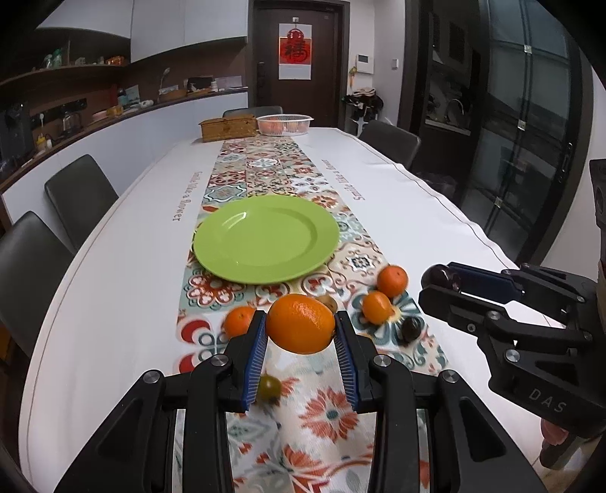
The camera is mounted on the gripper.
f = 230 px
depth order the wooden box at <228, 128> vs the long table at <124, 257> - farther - the wooden box
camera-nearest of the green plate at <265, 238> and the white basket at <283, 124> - the green plate
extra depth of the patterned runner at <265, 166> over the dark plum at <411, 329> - 40.2 centimetres
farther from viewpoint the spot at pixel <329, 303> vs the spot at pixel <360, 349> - the spot at pixel <329, 303>
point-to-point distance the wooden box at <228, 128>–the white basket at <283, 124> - 25.1 centimetres
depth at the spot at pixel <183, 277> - 29.7 centimetres
